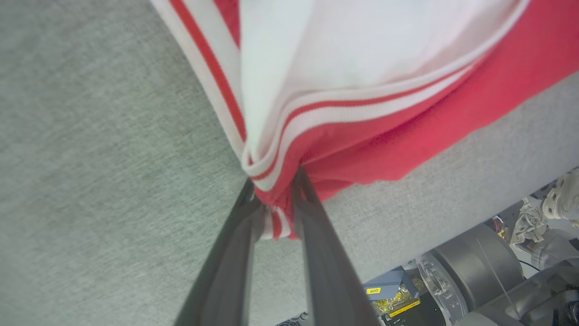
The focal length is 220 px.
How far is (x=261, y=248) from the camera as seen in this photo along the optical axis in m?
0.116

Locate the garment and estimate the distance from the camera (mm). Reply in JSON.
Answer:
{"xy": [407, 136], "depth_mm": 97}

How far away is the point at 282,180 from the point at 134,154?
2.29 inches

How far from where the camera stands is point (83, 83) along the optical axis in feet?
0.235

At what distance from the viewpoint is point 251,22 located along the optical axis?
6.9cm

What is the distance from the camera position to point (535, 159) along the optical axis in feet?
0.419

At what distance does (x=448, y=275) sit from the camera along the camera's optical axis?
36.4 centimetres

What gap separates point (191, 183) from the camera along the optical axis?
0.092 meters

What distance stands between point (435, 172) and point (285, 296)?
0.118 metres

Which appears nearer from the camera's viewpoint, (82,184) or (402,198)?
(82,184)

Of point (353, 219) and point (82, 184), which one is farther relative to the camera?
point (353, 219)

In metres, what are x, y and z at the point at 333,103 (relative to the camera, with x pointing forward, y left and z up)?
(0.083, -0.016, 0.020)

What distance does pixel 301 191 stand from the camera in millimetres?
85

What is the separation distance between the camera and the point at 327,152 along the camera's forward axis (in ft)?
0.307

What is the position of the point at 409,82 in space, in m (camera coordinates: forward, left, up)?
(0.083, -0.045, 0.028)

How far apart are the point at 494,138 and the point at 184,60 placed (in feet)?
0.490

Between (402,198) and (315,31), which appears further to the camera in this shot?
(402,198)

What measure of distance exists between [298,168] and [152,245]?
0.257 ft
